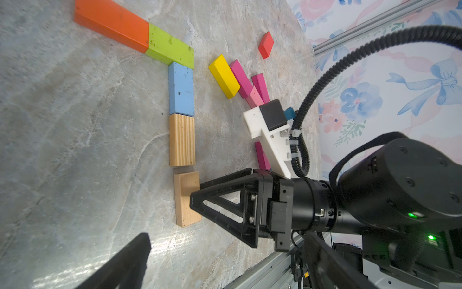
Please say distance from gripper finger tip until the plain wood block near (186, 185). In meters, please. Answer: About 0.110 meters straight-line.
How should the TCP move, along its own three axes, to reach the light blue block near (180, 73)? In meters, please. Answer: It's 0.058 meters to the left, 0.073 meters up and 0.154 meters forward in the gripper's frame.
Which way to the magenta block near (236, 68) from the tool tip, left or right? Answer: I'd say right.
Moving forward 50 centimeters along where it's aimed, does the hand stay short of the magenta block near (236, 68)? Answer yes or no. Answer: No.
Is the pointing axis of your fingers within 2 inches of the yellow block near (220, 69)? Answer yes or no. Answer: No.
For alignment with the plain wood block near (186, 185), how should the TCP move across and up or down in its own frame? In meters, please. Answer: To line the gripper up with the plain wood block near (186, 185) in its own frame, it should move 0.049 meters to the left and 0.037 meters down.
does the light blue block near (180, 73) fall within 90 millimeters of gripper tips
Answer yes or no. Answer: No.
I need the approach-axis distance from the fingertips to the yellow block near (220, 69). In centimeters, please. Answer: I'd say 21.2 centimeters.
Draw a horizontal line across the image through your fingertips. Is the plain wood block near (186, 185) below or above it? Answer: In the image, the plain wood block near (186, 185) is above the fingertips.
